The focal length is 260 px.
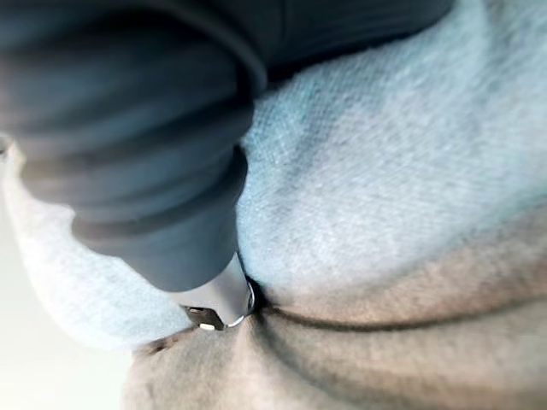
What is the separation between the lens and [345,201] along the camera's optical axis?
6.8 cm

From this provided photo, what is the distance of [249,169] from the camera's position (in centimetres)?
6.7

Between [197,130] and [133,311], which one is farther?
[133,311]

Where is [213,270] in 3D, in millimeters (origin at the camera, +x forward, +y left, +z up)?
(72, 15, -15)

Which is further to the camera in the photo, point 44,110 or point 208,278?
point 208,278

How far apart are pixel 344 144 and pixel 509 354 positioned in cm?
5.7

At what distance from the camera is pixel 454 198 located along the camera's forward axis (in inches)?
2.38

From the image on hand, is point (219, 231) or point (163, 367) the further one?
point (163, 367)

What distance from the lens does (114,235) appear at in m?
0.056

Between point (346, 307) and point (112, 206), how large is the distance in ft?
0.225

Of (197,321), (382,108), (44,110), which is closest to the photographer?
(44,110)

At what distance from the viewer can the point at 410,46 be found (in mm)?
52

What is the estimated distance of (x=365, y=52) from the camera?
0.182ft

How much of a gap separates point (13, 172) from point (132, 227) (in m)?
0.049

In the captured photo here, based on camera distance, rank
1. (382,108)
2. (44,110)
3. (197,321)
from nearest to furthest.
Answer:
(44,110) < (382,108) < (197,321)

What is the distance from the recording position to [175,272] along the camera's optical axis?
0.218 feet

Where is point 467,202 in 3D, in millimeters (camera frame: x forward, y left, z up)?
(60, -47, 3)

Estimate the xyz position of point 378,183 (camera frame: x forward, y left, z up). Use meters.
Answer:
(0.064, -0.028, 0.008)

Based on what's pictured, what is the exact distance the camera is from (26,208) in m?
0.076

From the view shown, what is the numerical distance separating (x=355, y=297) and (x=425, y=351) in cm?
2.1

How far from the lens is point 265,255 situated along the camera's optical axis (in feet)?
0.261

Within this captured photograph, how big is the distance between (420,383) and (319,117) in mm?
67

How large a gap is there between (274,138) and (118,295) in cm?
7.6
